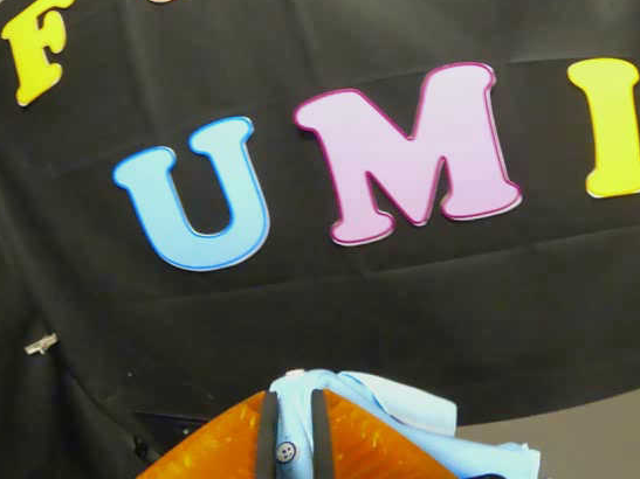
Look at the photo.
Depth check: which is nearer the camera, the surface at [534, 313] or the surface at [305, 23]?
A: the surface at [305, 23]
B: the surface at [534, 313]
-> A
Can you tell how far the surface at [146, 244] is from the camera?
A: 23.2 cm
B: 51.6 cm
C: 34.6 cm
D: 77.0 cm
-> D
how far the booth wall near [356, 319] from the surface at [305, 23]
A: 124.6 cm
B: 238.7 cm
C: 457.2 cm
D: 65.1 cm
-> D
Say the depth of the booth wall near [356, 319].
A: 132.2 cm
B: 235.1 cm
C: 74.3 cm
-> C
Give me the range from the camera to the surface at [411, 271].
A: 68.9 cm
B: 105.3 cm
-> A
